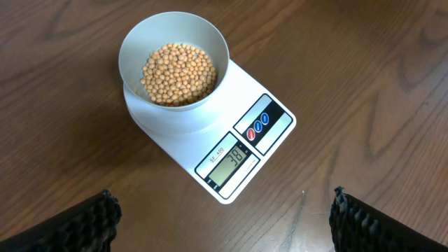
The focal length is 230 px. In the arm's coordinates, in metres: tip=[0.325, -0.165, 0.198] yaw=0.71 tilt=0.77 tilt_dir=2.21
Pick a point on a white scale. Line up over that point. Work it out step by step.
White scale: pixel (221, 137)
Spot straight below the gripper: (213, 201)
Gap right in the picture ≈ 0.008 m
Gap up in the picture ≈ 0.078 m
Picture right, in the arm's axes = (cos(yaw), sin(yaw)) = (cos(0.71), sin(0.71)) = (0.758, 0.652)
Picture up, in the arm's axes = (-sin(yaw), cos(yaw)) = (-0.652, 0.758)
Move = gap right × picture right + gap up × picture up = 0.008 × (0.758, 0.652) + 0.078 × (-0.652, 0.758) = (-0.045, 0.064) m
Goal = tip + move = (0.325, -0.165) + (-0.045, 0.064) = (0.280, -0.101) m
Length of the move = √((-0.045)² + 0.064²) = 0.078 m
Lined up before the move (within 0.02 m)? 0.078 ≥ 0.02, so no
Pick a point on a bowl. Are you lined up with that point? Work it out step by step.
Bowl: pixel (171, 27)
Spot straight below the gripper: (213, 201)
Gap right in the picture ≈ -0.059 m
Gap up in the picture ≈ 0.203 m
Picture right, in the arm's axes = (cos(yaw), sin(yaw)) = (cos(0.71), sin(0.71)) = (0.758, 0.652)
Picture up, in the arm's axes = (-sin(yaw), cos(yaw)) = (-0.652, 0.758)
Move = gap right × picture right + gap up × picture up = -0.059 × (0.758, 0.652) + 0.203 × (-0.652, 0.758) = (-0.177, 0.115) m
Goal = tip + move = (0.325, -0.165) + (-0.177, 0.115) = (0.148, -0.050) m
Length of the move = √((-0.177)² + 0.115²) = 0.211 m
Lined up (within 0.02 m)? 0.211 ≥ 0.02, so no
